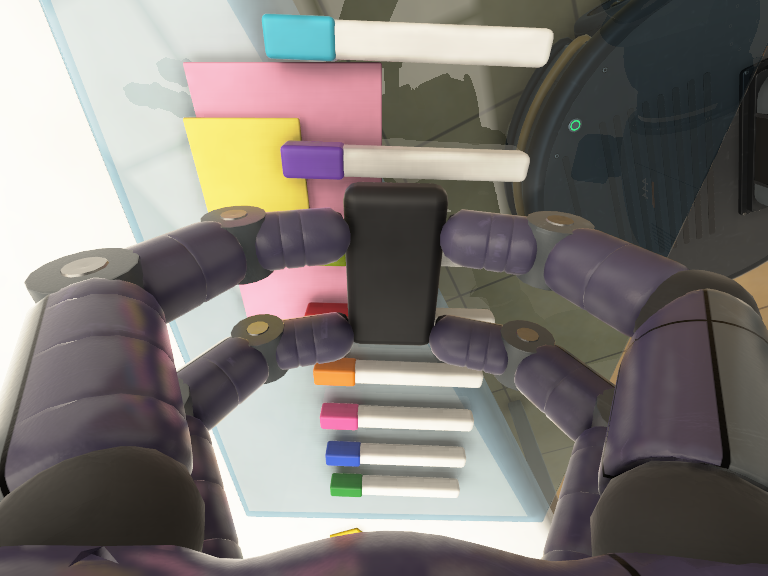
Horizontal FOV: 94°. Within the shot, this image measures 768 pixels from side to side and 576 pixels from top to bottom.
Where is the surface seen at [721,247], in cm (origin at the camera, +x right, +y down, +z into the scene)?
(66.5, -8.0, 70.8)

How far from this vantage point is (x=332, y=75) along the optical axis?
0.14 m

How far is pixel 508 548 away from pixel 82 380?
1.472 ft

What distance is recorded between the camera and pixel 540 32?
12.8 centimetres

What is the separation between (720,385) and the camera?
0.168ft

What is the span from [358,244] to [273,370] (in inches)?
2.25

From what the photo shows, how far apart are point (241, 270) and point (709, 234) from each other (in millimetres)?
897

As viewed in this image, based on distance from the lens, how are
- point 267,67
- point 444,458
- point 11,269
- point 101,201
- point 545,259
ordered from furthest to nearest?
point 444,458, point 11,269, point 101,201, point 267,67, point 545,259

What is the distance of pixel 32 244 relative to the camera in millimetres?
195

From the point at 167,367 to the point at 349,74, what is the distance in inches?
5.17

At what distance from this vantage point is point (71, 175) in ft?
0.57

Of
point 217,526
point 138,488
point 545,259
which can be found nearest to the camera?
point 138,488

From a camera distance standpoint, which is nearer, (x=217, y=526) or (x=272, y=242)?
(x=217, y=526)

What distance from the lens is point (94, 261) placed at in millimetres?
82

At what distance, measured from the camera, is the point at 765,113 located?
551 mm

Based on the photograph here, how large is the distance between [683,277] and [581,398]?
0.154 ft

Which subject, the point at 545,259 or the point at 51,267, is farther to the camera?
the point at 545,259

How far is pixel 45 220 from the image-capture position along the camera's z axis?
0.615 feet

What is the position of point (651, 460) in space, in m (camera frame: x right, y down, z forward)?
(0.037, 0.024, 0.050)

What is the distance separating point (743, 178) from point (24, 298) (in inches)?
37.87

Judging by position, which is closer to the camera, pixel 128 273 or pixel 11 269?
pixel 128 273

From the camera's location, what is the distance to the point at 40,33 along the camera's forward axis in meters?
0.14

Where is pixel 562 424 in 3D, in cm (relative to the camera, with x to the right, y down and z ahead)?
(5.7, 4.3, 11.4)
